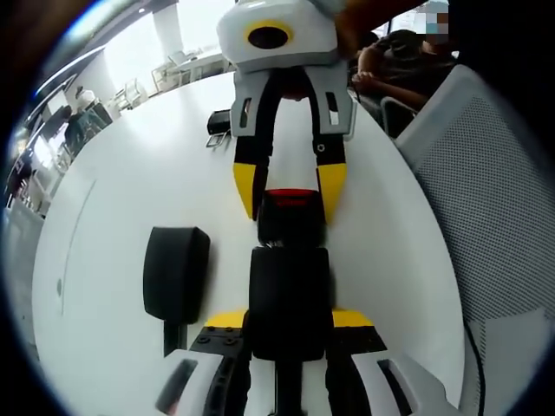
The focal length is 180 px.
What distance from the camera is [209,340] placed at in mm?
66

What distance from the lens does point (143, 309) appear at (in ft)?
0.36

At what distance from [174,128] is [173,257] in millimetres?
252

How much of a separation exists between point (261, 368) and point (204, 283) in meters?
0.08

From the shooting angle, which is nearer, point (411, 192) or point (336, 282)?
point (336, 282)

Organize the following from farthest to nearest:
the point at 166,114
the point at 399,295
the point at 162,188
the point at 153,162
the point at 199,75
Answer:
the point at 199,75 > the point at 166,114 > the point at 153,162 > the point at 162,188 > the point at 399,295

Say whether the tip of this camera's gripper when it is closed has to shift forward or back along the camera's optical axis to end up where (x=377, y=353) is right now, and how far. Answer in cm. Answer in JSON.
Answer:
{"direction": "back", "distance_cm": 6.1}

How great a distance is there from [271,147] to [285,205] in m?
0.06

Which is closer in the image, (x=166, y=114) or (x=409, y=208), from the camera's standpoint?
(x=409, y=208)

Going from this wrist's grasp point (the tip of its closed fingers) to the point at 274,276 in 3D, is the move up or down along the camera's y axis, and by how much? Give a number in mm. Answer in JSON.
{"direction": "up", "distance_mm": 28}

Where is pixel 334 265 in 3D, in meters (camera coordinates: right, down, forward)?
(0.037, 0.035, 0.134)

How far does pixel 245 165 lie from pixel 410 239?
16.0cm

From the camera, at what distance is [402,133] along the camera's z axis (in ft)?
0.70

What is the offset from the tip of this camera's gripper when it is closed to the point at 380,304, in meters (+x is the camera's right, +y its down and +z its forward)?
(0.069, 0.007, 0.001)

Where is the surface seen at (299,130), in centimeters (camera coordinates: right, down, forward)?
(1.9, -11.6, 21.7)

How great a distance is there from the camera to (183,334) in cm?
10.5

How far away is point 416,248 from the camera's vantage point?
13.7cm

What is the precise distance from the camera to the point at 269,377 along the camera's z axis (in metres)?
0.09

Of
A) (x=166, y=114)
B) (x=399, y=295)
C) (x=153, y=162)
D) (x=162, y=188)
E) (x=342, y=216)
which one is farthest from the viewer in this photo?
(x=166, y=114)

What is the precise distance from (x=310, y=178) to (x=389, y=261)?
0.351 feet

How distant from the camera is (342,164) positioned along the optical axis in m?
0.12

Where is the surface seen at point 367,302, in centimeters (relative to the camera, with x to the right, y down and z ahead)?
(6.2, 6.2, 11.8)

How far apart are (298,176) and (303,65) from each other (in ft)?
0.34

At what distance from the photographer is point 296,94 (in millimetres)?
151

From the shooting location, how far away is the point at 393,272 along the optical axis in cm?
12.8

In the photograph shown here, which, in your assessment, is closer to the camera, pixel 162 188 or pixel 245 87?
pixel 245 87

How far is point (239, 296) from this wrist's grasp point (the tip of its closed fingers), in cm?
3.7
